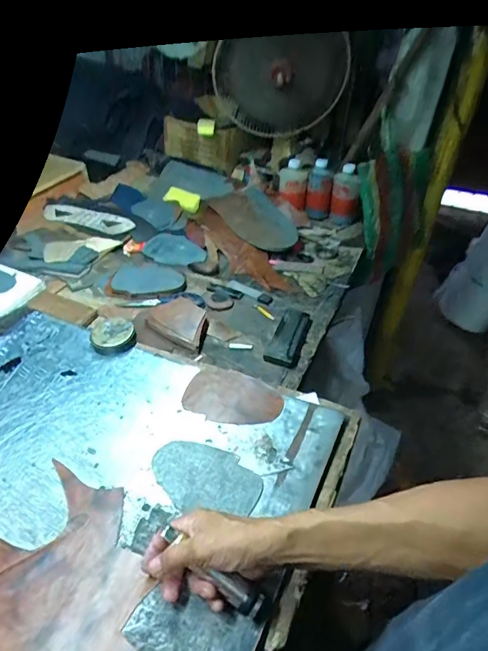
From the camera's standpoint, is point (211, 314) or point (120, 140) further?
point (120, 140)

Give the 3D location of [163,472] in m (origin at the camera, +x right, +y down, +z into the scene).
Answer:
(-0.107, 0.195, 0.569)

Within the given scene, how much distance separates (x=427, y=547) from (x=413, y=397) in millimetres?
1523

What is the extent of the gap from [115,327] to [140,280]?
0.232 meters

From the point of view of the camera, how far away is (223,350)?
2.595ft

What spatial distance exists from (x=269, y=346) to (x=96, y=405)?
1.002 ft

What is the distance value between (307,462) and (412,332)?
1.214 meters

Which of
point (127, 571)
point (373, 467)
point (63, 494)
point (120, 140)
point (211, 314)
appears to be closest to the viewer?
point (127, 571)

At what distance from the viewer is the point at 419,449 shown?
1744 millimetres

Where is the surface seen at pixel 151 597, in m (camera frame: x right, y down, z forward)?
(-0.099, 0.292, 0.461)

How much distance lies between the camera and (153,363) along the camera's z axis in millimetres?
729

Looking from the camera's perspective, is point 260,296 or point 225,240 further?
point 225,240

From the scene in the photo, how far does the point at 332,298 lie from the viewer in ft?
3.053

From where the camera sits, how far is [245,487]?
0.544 meters

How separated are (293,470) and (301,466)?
0.038 feet

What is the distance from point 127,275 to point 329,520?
73.9 cm

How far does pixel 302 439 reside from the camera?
23.18 inches

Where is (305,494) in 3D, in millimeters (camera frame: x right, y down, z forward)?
(77, 212, 541)

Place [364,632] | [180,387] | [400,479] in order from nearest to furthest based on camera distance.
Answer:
[180,387] < [364,632] < [400,479]

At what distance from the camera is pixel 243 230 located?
1.160m

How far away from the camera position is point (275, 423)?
0.619 meters

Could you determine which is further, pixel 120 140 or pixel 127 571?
pixel 120 140

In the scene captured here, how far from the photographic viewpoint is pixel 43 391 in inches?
27.18
